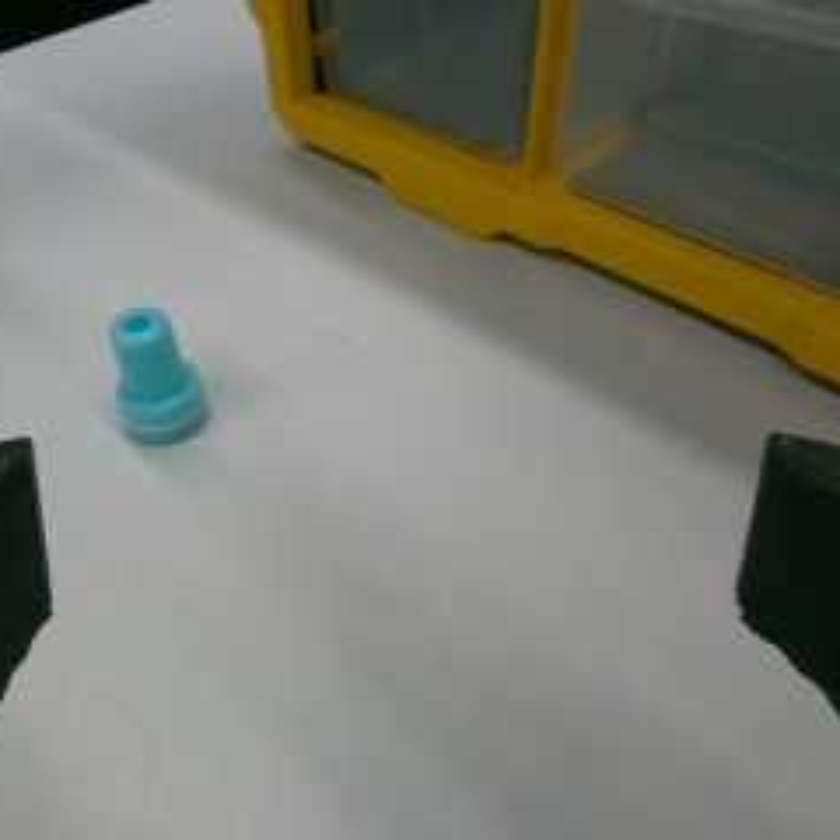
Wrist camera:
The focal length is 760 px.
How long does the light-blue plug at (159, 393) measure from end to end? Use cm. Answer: 4.0
